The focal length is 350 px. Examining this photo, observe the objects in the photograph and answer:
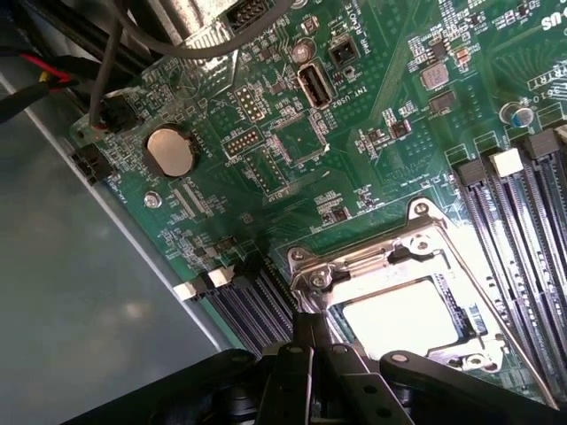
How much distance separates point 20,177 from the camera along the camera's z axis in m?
0.128

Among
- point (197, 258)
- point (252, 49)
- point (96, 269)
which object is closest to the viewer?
point (252, 49)

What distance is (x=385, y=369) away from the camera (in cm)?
9.8

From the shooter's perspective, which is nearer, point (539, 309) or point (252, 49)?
point (252, 49)

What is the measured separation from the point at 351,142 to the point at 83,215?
0.374 ft

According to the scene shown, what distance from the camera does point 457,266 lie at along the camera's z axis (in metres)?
0.144

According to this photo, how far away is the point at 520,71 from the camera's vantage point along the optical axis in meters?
0.110

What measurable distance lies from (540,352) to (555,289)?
0.124ft

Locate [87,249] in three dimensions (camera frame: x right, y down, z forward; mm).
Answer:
(-80, 13, 142)

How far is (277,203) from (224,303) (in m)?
0.061

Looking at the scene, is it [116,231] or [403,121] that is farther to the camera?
[116,231]

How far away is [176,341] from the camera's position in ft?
0.538

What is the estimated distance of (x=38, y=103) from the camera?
0.472 feet

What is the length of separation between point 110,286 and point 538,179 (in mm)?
168

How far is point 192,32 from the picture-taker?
5.35 inches

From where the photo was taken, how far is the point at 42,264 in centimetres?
12.6

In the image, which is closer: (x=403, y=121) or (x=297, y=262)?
(x=403, y=121)

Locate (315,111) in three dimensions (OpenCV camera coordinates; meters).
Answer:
(0.012, -0.039, 0.128)

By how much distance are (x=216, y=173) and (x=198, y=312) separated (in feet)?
0.256

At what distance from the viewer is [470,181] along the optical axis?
110 mm

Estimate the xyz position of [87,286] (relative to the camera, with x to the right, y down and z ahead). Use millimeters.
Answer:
(-77, 28, 136)

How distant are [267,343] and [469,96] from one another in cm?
14.5

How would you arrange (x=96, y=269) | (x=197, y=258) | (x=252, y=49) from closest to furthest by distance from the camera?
(x=252, y=49) → (x=96, y=269) → (x=197, y=258)
